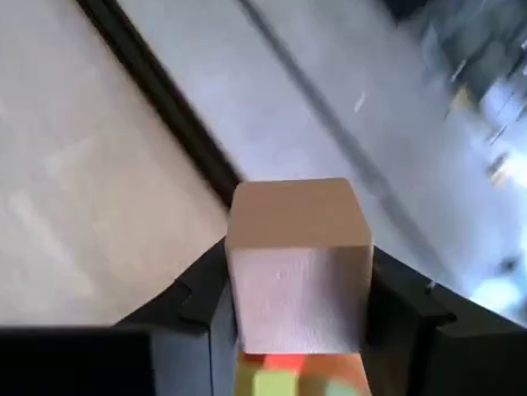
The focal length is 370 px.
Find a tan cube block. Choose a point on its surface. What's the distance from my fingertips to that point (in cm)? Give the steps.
Where the fingertips would meet: pixel (288, 253), depth ≈ 10.9 cm
Tan cube block: pixel (300, 244), depth ≈ 7.7 cm
Ahead = object depth - fingertip depth = 7.7 - 10.9 = -3.2 cm
Right of the fingertips ≈ 0.0 cm
Down from the fingertips ≈ -0.7 cm
Distance = √(ahead² + right² + down²) = √((-3.2)² + 0.0² + (-0.7)²) = 3.3 cm
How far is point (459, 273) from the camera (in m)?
1.96
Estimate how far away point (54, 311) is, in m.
0.23
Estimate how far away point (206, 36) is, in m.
1.36
